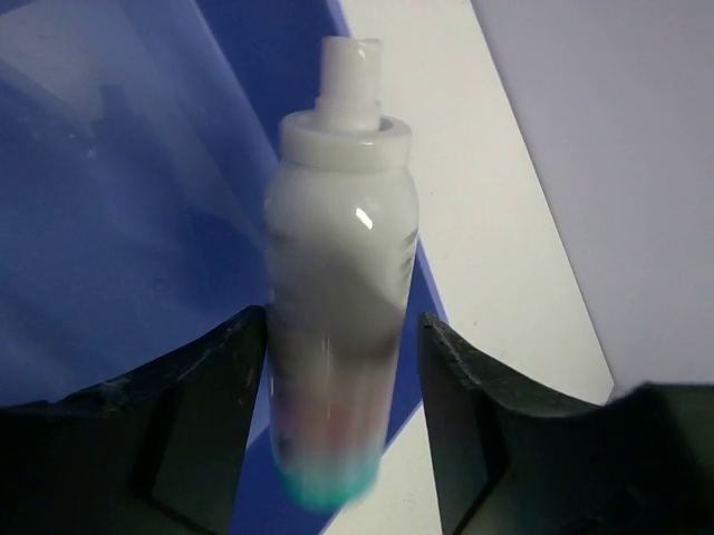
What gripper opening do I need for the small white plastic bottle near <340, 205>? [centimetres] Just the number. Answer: 4.2
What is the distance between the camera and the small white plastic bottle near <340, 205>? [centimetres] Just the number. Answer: 10.9
